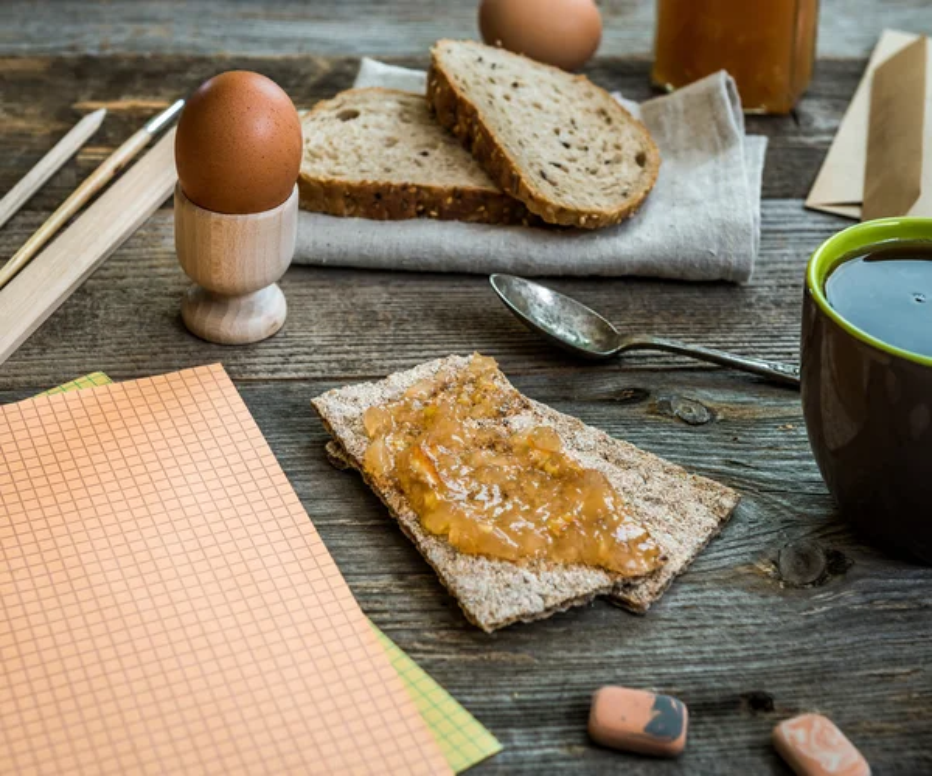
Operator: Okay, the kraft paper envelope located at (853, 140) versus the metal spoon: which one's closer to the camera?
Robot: the metal spoon
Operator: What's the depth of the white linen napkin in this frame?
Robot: roughly 696 mm
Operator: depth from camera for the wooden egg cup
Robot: roughly 619 mm
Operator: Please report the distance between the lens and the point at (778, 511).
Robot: roughly 575 mm
